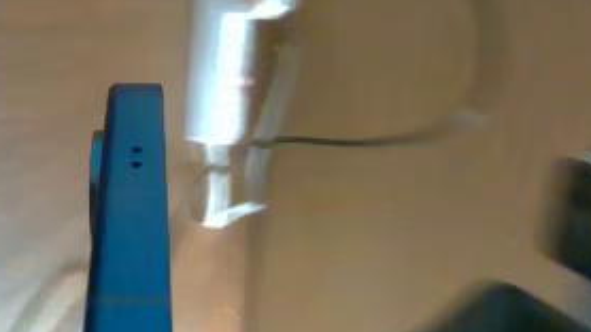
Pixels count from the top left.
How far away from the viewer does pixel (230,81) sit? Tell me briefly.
537 millimeters from the camera.
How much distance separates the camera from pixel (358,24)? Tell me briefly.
897 millimeters, roughly.
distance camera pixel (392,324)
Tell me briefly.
About 973 millimeters.
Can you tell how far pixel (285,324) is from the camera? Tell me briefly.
Depth: 1015 millimeters.
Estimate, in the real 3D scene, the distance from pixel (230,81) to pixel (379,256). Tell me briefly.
Roughly 488 millimeters.
